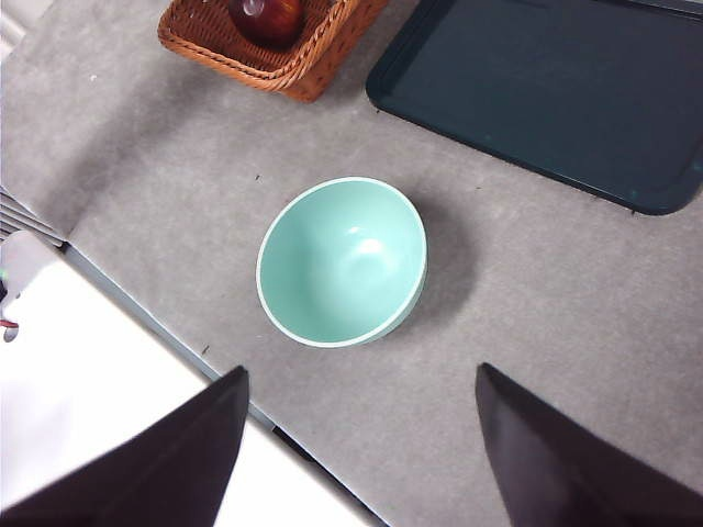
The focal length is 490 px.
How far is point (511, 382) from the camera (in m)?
0.109
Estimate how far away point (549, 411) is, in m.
0.096
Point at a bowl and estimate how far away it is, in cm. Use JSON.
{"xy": [342, 260], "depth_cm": 38.1}
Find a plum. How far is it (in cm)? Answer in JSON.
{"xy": [268, 19], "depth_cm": 43.9}
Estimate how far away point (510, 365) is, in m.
0.318
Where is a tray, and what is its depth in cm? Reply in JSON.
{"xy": [537, 88], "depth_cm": 37.8}
